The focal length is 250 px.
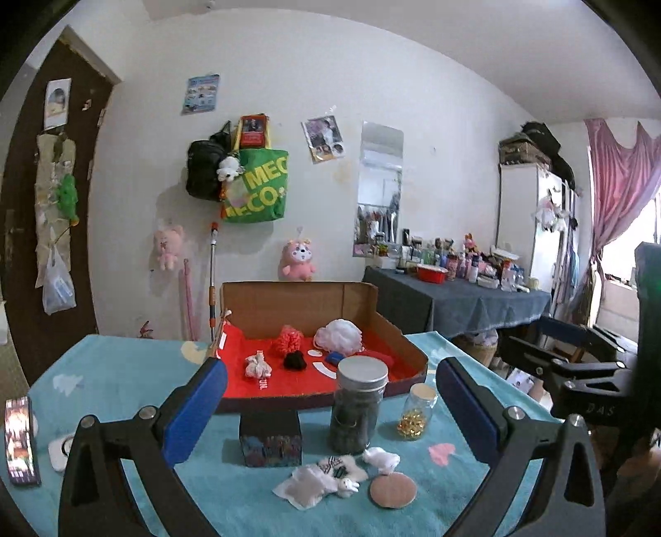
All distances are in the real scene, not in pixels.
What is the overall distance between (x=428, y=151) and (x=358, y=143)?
536 millimetres

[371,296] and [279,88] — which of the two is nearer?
[371,296]

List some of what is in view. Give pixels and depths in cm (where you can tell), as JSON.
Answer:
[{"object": "black scrunchie", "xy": [294, 362], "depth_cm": 45.2}, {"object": "small dark box", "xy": [271, 440], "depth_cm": 23.0}, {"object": "coral puff", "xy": [288, 339], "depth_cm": 49.7}, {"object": "tall dark jar", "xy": [358, 407], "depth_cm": 25.3}, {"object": "phone", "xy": [19, 440]}, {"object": "white scrunchie", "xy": [257, 366], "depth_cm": 40.4}]

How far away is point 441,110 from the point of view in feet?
4.706

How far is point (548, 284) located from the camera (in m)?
1.526

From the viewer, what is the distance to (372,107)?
1.322 meters

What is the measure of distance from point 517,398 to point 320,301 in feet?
1.619

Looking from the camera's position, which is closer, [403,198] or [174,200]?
[174,200]

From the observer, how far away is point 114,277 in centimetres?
115.8

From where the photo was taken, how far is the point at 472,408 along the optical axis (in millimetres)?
72

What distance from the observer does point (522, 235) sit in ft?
5.025

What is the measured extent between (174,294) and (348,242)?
111.0 cm

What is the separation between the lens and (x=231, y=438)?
0.278 m

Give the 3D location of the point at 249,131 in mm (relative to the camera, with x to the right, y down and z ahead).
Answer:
(-427, -814, 1101)

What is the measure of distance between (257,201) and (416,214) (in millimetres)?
1035

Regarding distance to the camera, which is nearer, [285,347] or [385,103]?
[285,347]

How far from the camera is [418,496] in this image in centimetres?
20.4

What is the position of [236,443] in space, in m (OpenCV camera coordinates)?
(-0.125, 0.208, 0.272)
